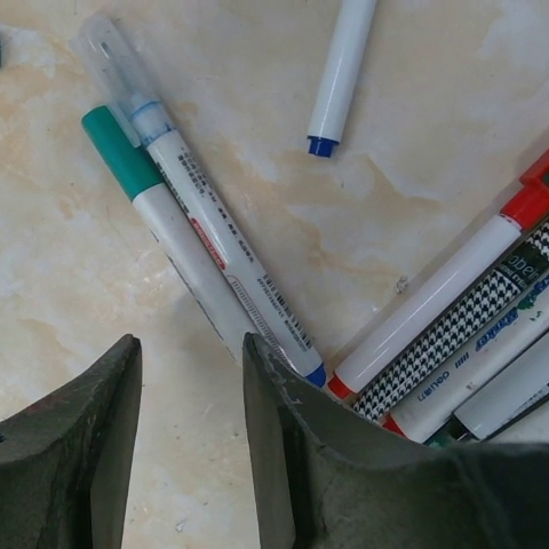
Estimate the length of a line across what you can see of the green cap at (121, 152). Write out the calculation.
Real size ≈ 3.0 cm
Edges: (94, 110), (146, 189)
Apparent size = √((146 − 94)² + (189 − 110)²) = 95 px
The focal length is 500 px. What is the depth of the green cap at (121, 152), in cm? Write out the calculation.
Distance = focal length × real size / apparent size = 500 × 3.0 / 95 = 15.8 cm
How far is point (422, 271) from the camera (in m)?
0.15
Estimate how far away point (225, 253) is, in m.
0.15
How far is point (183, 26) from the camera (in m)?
0.15
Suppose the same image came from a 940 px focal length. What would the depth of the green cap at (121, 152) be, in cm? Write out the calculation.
Distance = focal length × real size / apparent size = 940 × 3.0 / 95 = 29.7 cm
